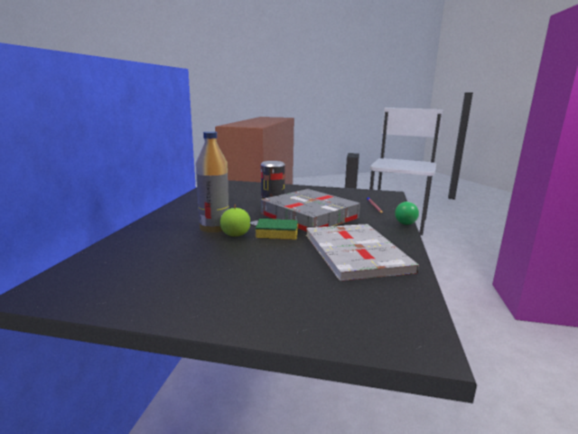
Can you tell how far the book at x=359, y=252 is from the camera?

0.708 m

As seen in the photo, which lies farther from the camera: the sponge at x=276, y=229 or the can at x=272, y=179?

The can

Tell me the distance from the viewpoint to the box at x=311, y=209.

0.888 m

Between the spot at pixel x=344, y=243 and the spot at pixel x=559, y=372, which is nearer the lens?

The spot at pixel x=344, y=243

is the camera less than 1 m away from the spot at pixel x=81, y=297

Yep

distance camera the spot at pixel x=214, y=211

0.828 m

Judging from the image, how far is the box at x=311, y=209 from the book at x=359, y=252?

0.216 m

